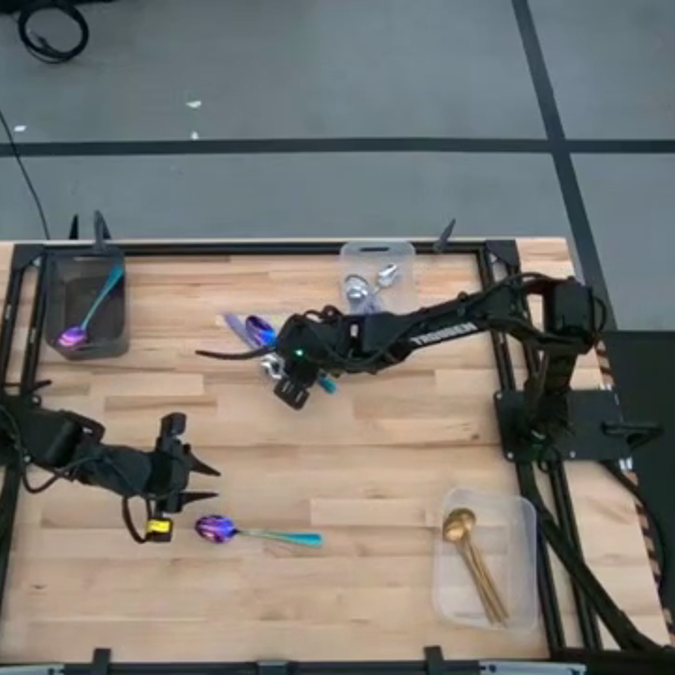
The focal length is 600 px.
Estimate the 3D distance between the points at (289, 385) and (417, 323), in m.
0.258
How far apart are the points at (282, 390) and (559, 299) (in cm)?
43.2
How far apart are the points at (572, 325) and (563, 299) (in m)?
0.037
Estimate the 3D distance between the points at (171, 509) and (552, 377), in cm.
55.8
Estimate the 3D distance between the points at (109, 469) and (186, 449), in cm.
16.0
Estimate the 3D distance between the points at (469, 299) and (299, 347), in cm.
24.6
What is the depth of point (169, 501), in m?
0.831
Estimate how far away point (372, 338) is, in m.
0.833
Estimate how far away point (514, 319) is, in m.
0.702
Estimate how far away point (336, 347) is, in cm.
86.5
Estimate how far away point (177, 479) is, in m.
0.782
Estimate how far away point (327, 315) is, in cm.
100.8
